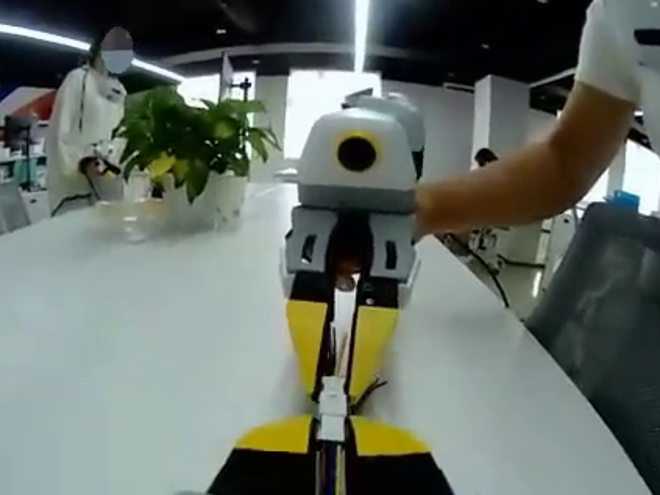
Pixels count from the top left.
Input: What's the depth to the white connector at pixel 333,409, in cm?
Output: Roughly 11.8cm.
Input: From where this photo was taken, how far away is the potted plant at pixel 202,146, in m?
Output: Depth: 0.614m.
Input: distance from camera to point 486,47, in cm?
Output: Somewhere near 381.4cm.
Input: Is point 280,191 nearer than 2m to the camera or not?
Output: Yes
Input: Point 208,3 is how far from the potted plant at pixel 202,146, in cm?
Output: approx 411.2cm
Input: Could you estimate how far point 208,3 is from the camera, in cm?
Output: Point 208,3 sits about 316.4cm away.
